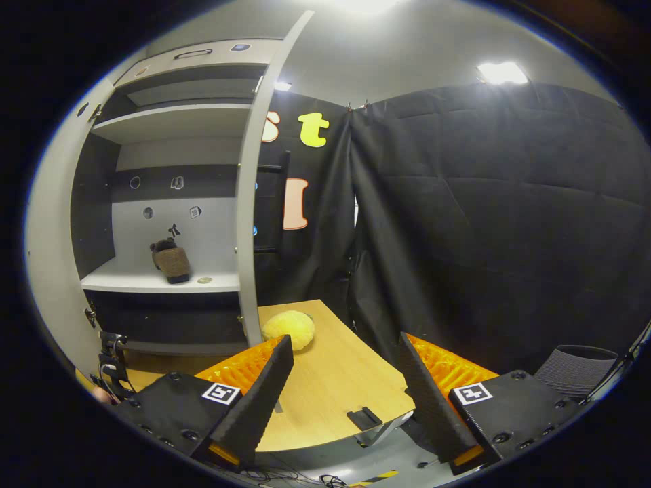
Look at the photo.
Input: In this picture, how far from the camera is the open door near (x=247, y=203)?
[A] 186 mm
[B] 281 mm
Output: [A]
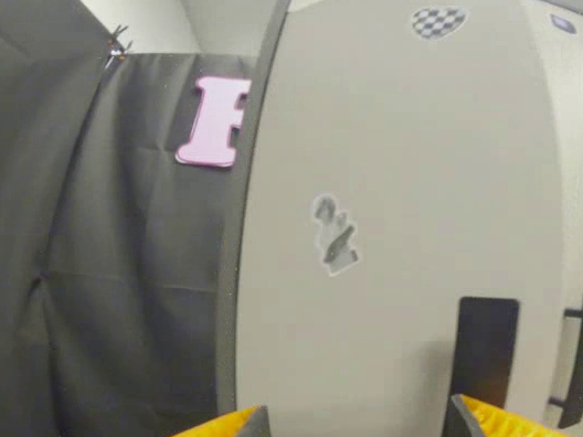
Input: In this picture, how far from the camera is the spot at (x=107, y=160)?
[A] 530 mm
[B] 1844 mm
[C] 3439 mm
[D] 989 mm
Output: [D]
